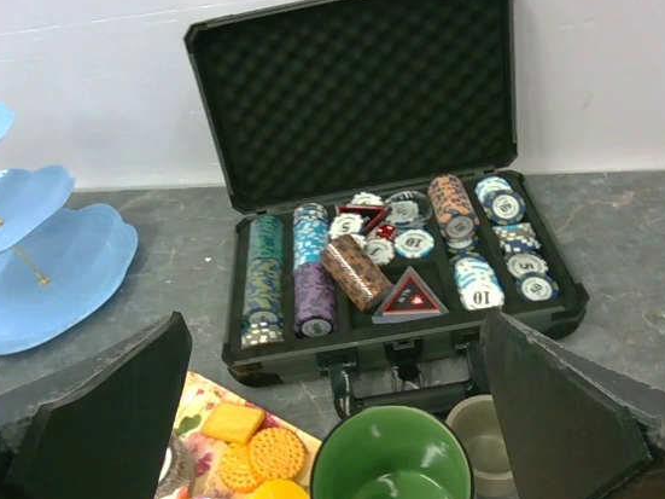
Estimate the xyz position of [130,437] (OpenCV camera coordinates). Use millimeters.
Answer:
(-42, 39, 107)

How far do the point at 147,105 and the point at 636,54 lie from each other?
61.1 cm

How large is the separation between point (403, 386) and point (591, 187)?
35.5 centimetres

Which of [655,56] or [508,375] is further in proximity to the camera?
[655,56]

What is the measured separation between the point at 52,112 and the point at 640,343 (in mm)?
809

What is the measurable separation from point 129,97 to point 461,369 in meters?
0.573

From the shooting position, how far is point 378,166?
1.991ft

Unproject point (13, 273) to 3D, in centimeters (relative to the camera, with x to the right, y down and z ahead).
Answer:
(-42.5, 3.3, 69.8)

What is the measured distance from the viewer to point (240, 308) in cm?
51.5

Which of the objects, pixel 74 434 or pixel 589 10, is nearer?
pixel 74 434

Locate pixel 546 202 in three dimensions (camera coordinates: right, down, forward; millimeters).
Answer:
(255, -56, 620)

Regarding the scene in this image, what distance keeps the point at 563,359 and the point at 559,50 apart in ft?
1.873

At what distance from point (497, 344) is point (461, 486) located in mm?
233

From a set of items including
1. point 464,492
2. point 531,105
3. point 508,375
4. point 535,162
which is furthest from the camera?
point 535,162

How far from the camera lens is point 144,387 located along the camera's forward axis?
11.4 centimetres

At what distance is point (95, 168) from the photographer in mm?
832

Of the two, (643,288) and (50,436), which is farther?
(643,288)

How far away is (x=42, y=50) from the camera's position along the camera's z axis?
70.6 cm

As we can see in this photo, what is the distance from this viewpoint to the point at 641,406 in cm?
7.9

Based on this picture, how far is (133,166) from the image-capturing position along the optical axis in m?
0.815

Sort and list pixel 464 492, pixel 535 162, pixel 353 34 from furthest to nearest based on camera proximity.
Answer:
pixel 535 162
pixel 353 34
pixel 464 492

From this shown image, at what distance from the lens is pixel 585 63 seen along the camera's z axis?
0.581 m

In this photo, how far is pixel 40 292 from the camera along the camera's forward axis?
661 mm
